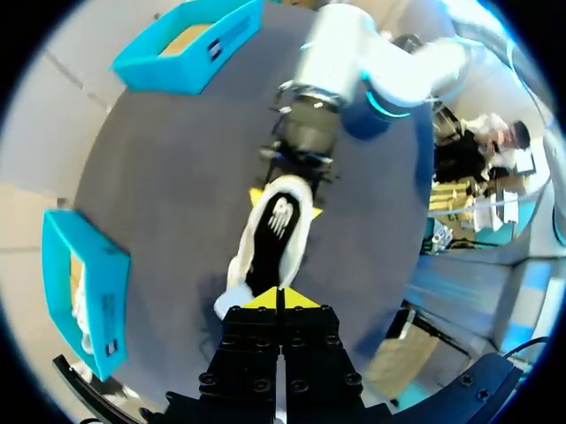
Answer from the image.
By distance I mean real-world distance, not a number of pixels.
distance from pixel (171, 307) to pixel (218, 176): 30 centimeters
farther one between pixel (171, 307) and pixel (398, 176): Pixel (398, 176)
depth at pixel (195, 158): 34 centimeters
depth at pixel (164, 274): 32 centimeters
depth of pixel (218, 176): 34 centimeters
